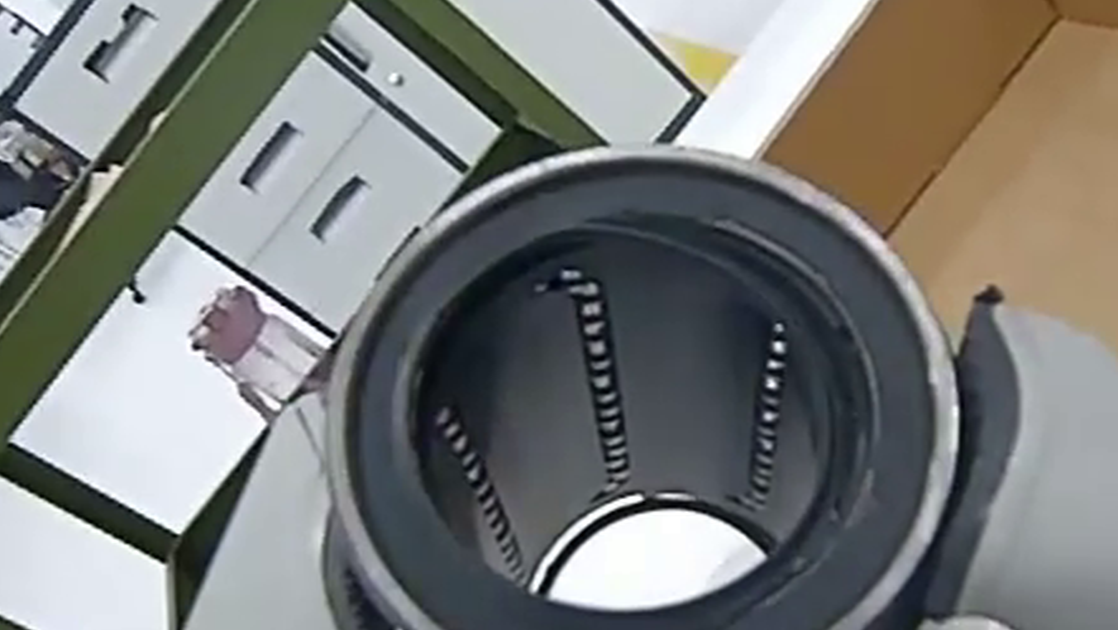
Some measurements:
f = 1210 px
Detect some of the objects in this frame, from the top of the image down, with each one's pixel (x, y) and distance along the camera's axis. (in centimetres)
1. white cabinet: [373, 54]; 188.8 cm
2. white cabinet: [327, 185]; 193.8 cm

